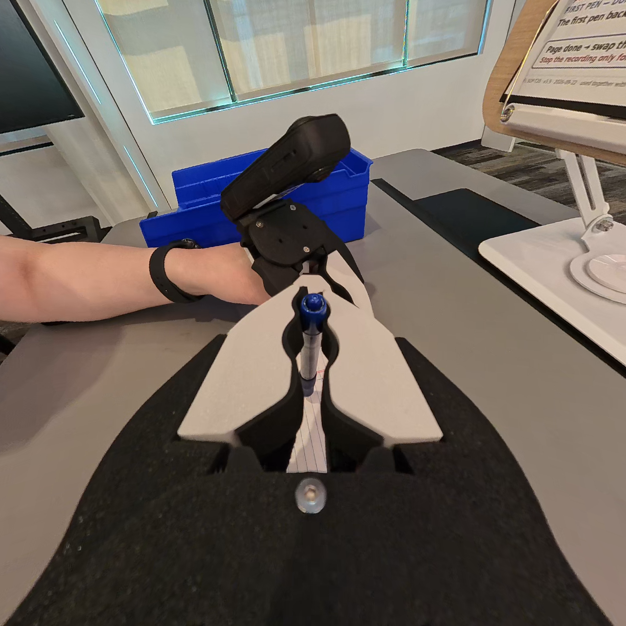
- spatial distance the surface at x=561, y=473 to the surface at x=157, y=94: 302.7 cm
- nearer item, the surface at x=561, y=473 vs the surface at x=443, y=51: The surface at x=561, y=473
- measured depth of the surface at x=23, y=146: 208.1 cm
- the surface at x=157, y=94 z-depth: 210.5 cm
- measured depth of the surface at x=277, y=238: 21.0 cm
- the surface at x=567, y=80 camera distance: 19.5 cm
